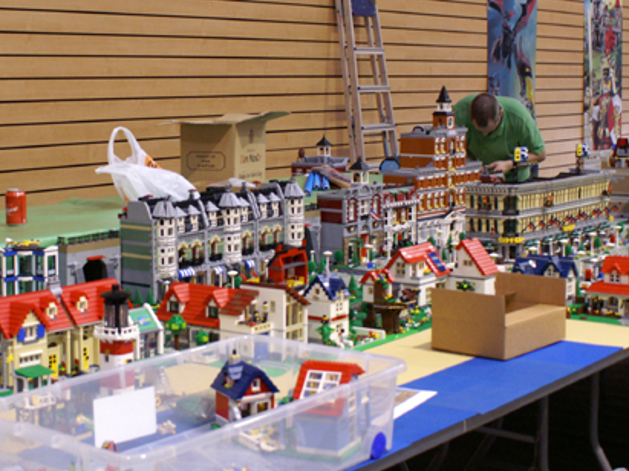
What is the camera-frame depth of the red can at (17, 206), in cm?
399.6
